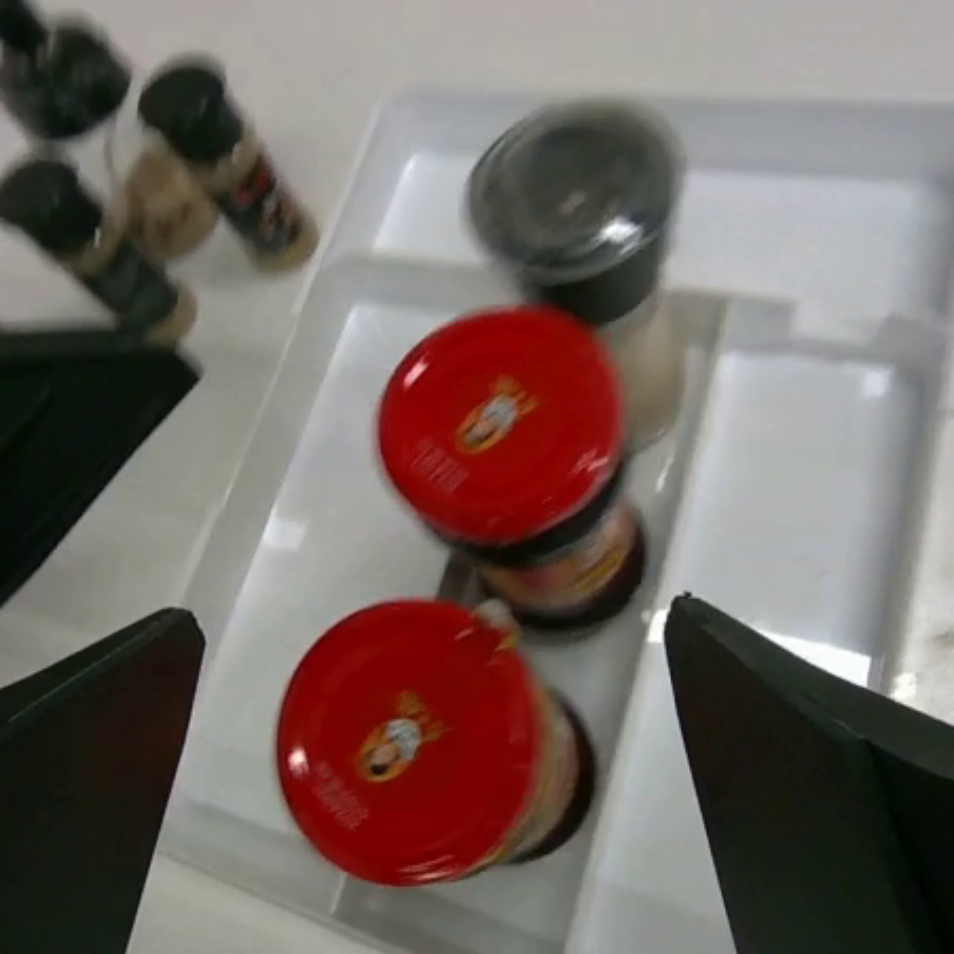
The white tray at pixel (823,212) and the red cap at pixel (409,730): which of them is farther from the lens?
the white tray

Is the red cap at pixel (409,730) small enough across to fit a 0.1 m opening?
yes

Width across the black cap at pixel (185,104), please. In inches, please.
1.3 in

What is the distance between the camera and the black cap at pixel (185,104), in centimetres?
34.8 cm

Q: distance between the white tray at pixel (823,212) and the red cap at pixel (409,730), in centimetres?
30.8 cm

